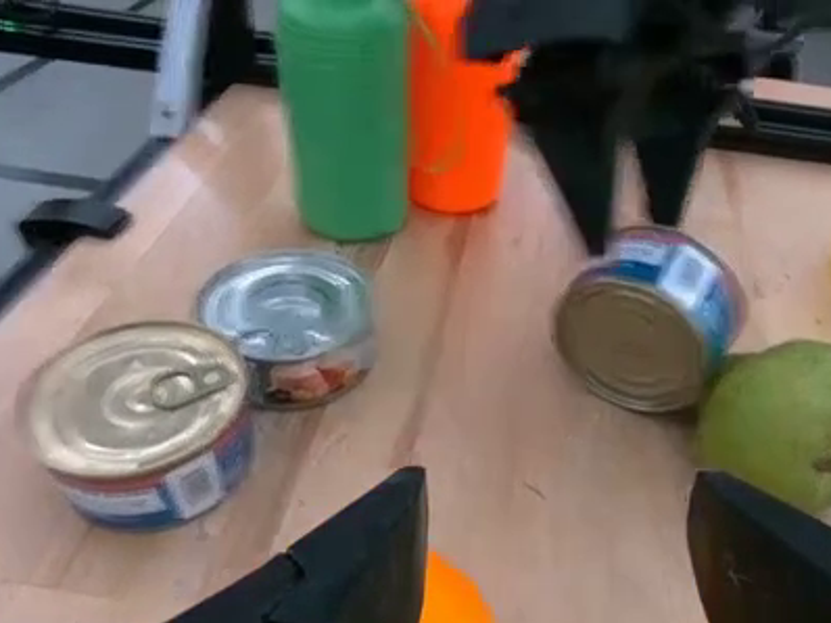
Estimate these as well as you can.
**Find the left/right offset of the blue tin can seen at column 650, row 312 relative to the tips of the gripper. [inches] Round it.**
right 2

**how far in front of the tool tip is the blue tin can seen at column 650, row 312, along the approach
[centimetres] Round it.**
19

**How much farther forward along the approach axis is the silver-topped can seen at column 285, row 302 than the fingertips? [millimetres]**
226

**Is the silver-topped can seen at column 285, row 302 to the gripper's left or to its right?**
left

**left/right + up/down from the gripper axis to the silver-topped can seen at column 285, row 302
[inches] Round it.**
left 4 / down 1

